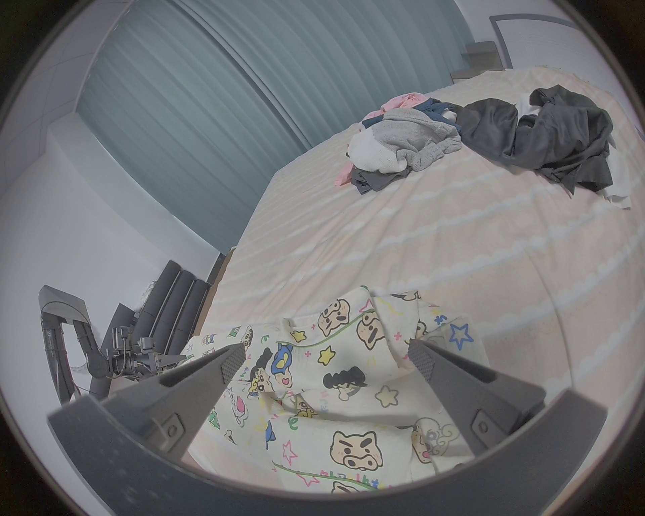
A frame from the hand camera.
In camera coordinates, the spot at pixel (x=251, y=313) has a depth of 0.349 meters.
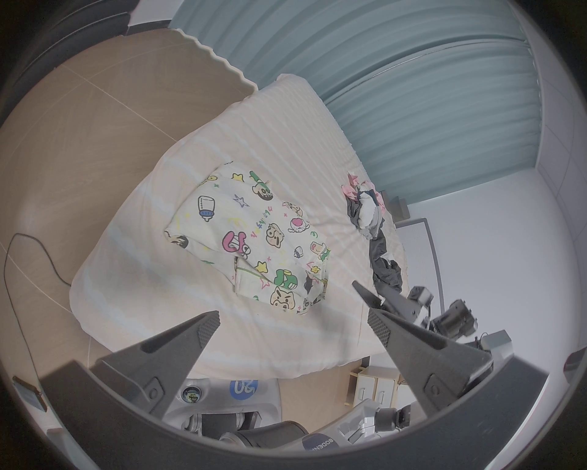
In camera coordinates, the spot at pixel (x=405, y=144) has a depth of 1.260 meters.
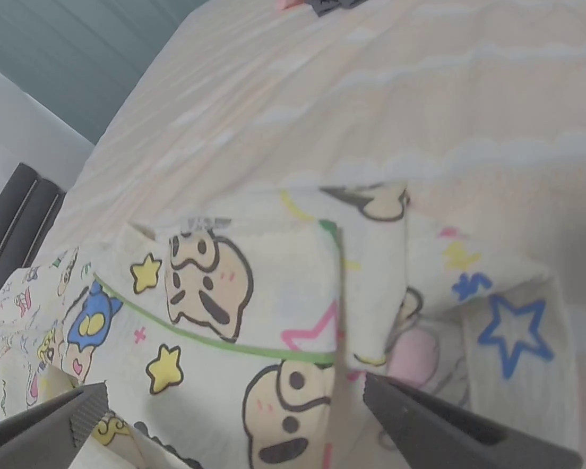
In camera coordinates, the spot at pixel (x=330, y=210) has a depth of 0.115 meters.
